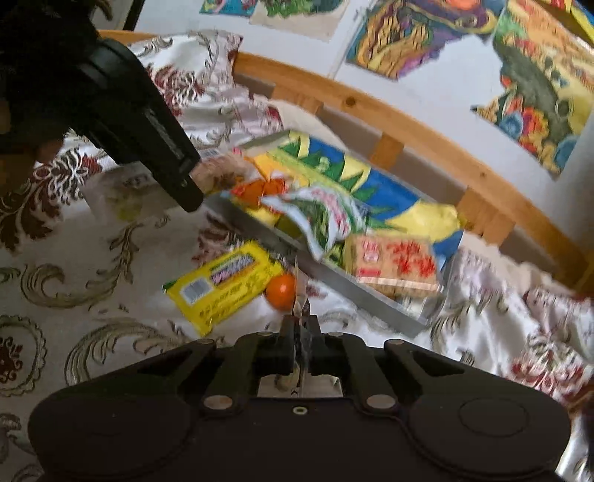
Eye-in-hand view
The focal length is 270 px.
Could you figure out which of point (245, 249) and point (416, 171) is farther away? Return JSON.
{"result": "point (416, 171)"}
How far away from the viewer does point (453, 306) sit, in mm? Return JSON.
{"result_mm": 302}
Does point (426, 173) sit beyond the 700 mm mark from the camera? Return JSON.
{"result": false}
